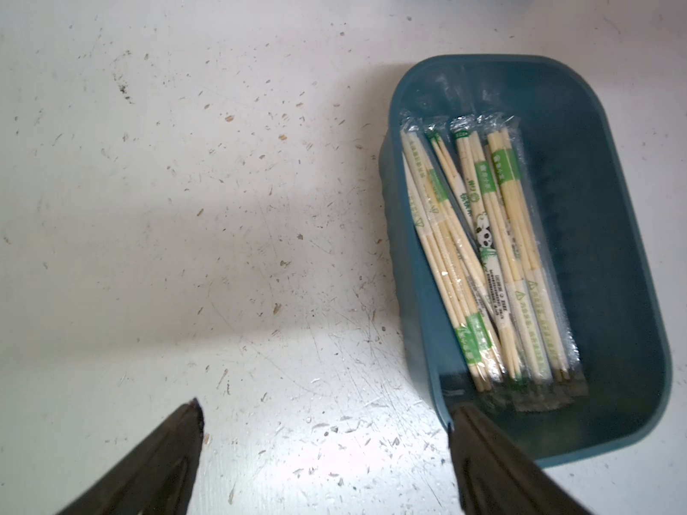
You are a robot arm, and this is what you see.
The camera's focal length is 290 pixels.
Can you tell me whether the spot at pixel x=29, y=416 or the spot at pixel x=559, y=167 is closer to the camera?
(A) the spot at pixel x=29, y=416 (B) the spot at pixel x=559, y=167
A
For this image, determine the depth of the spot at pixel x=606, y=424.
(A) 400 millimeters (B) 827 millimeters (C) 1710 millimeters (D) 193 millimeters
D
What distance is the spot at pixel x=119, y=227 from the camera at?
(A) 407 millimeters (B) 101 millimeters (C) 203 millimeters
C
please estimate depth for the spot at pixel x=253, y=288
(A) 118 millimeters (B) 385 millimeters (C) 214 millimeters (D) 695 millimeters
C
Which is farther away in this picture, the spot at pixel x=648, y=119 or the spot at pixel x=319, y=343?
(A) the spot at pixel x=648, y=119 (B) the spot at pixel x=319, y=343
A
